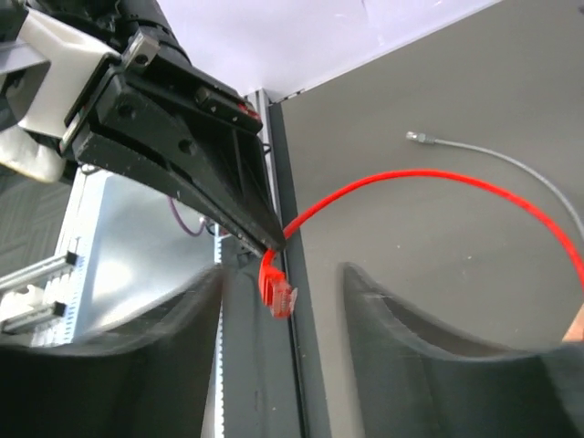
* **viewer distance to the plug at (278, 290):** 152 millimetres
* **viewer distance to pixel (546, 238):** 435 millimetres
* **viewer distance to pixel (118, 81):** 164 millimetres
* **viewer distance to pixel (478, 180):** 500 millimetres
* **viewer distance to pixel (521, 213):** 460 millimetres
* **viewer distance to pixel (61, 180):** 1658 millimetres
